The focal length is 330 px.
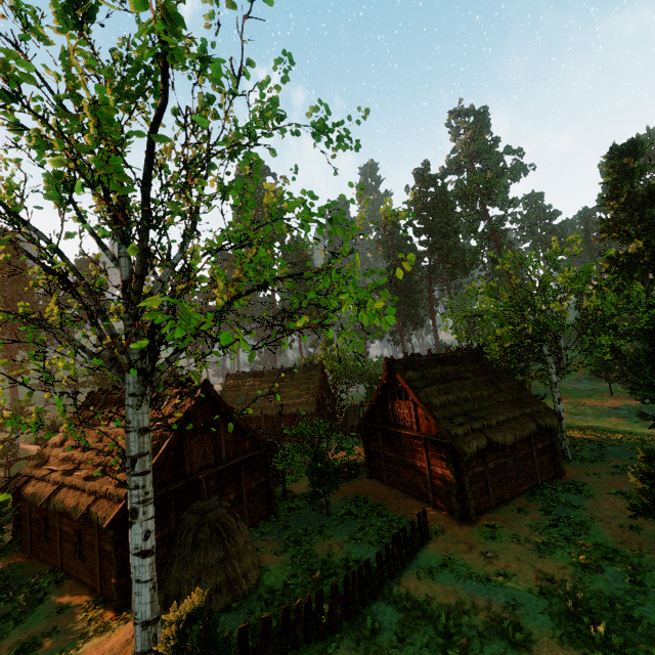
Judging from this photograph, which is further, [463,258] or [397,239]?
[397,239]

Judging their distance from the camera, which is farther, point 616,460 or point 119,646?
point 616,460

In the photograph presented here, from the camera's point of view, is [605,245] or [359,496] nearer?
[359,496]

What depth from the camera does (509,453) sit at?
1747 centimetres

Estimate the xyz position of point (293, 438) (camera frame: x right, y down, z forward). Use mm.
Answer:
(-3569, 11560, 34094)

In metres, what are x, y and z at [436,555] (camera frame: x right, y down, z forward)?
(4.42, 9.23, 13.28)

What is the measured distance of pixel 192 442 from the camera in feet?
51.5

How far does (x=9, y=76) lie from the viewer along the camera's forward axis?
2805 millimetres

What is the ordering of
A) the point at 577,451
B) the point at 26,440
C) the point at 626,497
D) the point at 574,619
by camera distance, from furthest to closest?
the point at 26,440 → the point at 577,451 → the point at 626,497 → the point at 574,619

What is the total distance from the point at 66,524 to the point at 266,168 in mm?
76537

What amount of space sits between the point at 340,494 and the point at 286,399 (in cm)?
1705

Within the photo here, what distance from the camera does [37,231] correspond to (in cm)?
637

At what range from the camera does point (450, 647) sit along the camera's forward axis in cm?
918

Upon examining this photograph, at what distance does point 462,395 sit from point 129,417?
642 inches

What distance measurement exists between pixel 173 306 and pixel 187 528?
10262 mm

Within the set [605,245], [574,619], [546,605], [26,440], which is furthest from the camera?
[605,245]

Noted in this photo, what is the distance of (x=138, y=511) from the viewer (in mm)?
7777

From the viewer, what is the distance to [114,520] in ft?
39.5

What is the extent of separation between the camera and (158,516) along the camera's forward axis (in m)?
13.5

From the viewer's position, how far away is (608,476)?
18391 millimetres

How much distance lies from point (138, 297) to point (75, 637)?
12138 millimetres

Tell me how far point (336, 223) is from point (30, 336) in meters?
7.86

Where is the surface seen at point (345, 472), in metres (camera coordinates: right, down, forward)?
(1.22, 9.84, 22.25)
